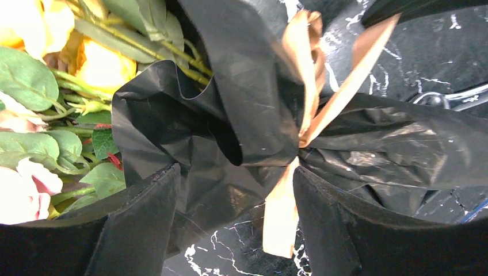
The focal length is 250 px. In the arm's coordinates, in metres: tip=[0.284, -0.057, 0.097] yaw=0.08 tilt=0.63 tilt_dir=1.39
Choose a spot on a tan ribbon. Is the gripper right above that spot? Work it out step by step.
Tan ribbon: pixel (300, 42)
Going straight down, the gripper lands at: (232, 163)
Gap right in the image ≈ 0.046 m
Gap up in the image ≈ 0.075 m
Image right, in the arm's axes = (cos(yaw), sin(yaw)) = (cos(0.08), sin(0.08)) = (0.997, 0.080)
Image up, in the arm's axes = (-sin(yaw), cos(yaw)) = (-0.080, 0.997)
Move = gap right × image right + gap up × image up = 0.046 × (0.997, 0.080) + 0.075 × (-0.080, 0.997) = (0.040, 0.078) m
Goal = tip + move = (0.284, -0.057) + (0.040, 0.078) = (0.324, 0.021) m
Length of the move = √(0.040² + 0.078²) = 0.088 m
Lined up (within 0.02 m)? 0.088 ≥ 0.02, so no
